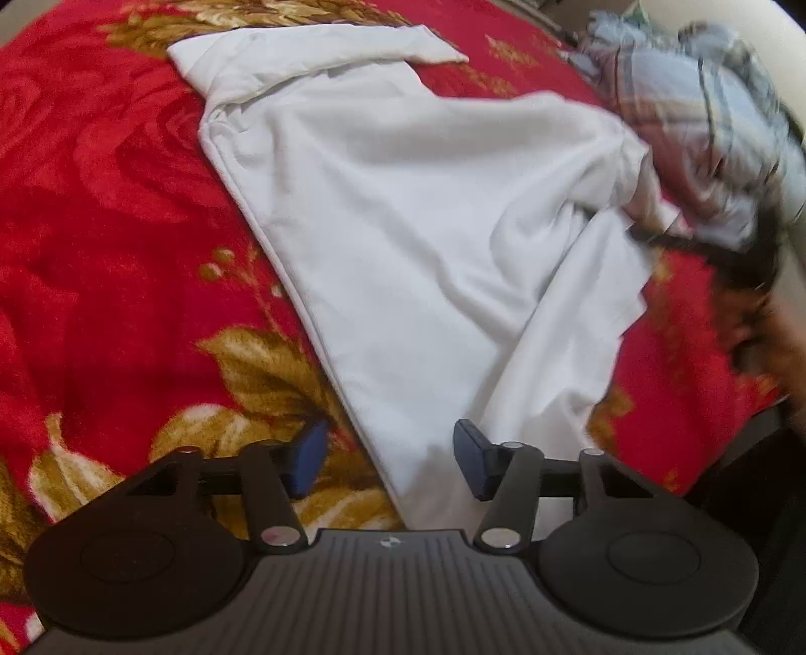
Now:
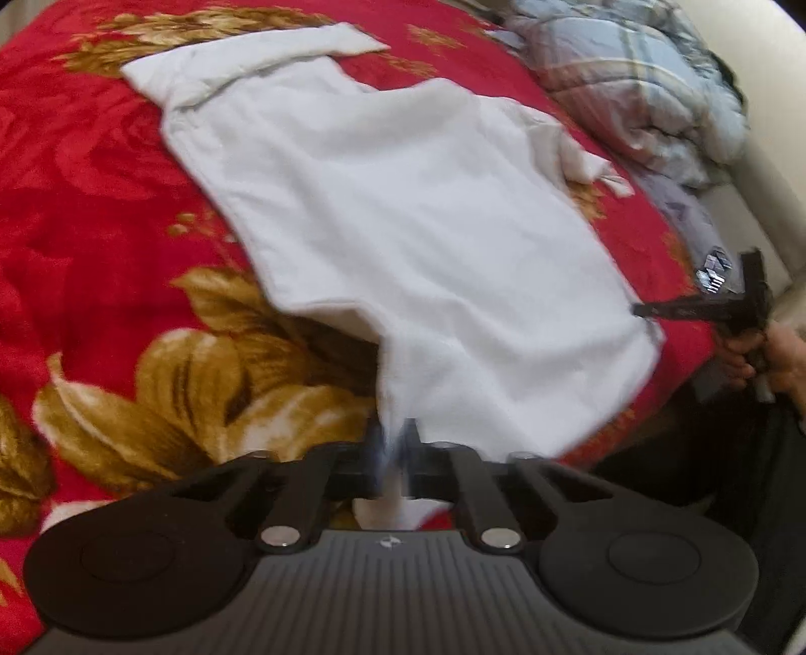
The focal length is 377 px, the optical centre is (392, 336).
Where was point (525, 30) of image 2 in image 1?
[599, 57]
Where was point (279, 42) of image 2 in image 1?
[351, 38]
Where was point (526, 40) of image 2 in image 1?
[600, 67]
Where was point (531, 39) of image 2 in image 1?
[605, 67]
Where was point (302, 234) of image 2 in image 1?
[366, 299]
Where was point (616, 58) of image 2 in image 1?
[693, 100]
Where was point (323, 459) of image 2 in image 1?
on the gripper
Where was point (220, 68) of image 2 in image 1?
[279, 63]
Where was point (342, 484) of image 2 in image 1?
on the gripper
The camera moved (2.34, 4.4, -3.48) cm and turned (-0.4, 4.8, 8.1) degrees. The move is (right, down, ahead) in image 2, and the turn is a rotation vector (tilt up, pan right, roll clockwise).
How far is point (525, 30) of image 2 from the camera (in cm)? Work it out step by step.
In image 1: (599, 57)
Lens distortion: too large to triangulate
Depth by eye ~ 102.3 cm
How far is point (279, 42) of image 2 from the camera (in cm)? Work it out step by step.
In image 1: (351, 38)
Lens distortion: too large to triangulate
Depth by eye ~ 33.8 cm
